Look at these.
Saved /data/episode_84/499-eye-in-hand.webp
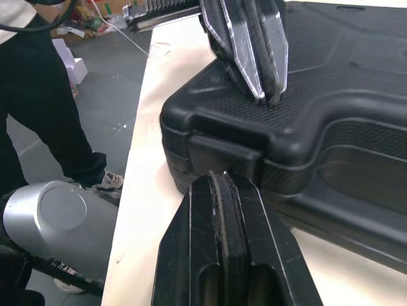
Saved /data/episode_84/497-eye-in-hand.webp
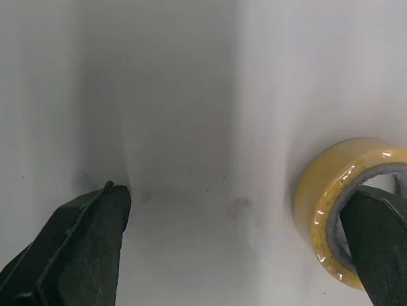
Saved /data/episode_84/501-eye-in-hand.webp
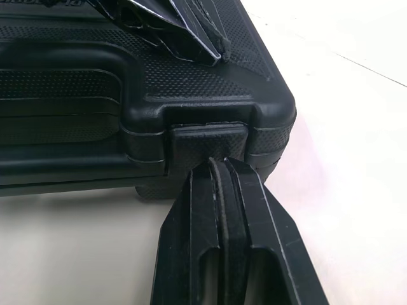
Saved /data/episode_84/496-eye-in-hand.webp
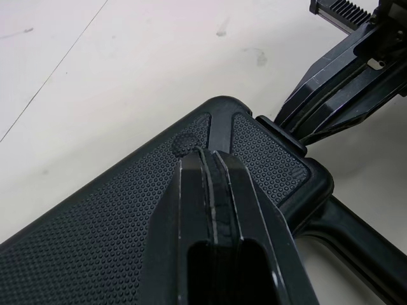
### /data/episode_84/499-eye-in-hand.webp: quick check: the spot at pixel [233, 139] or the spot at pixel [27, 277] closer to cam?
the spot at pixel [233, 139]

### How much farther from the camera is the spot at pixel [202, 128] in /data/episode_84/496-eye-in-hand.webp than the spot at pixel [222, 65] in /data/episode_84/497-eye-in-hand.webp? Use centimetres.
2.6 centimetres

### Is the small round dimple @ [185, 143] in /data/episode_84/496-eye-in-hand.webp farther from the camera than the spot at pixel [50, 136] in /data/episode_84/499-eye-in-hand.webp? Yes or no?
no

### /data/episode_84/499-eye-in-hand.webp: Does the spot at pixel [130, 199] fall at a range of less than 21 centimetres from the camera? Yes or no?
yes

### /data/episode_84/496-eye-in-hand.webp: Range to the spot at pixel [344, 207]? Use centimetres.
10.4 centimetres

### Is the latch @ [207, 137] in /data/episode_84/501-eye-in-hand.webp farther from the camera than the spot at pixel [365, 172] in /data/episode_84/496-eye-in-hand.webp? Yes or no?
no

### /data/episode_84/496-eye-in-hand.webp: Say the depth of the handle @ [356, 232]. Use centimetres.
9.8 centimetres

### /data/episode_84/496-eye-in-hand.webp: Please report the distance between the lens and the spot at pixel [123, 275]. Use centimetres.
8.7 centimetres

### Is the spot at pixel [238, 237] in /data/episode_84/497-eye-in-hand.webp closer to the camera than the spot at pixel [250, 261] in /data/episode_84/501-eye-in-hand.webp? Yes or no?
no

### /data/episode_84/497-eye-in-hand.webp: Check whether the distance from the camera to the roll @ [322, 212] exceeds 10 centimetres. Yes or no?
no

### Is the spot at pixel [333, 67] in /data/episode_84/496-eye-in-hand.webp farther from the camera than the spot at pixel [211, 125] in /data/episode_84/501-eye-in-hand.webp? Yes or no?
yes

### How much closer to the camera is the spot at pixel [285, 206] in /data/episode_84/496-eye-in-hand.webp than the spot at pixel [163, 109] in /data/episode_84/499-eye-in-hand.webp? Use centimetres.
2.3 centimetres

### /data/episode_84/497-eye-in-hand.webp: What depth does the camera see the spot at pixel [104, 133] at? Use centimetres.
9.3 centimetres

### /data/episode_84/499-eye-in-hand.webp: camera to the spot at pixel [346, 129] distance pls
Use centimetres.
10.9 centimetres

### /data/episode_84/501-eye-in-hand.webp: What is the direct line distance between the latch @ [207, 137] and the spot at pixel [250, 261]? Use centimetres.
4.7 centimetres

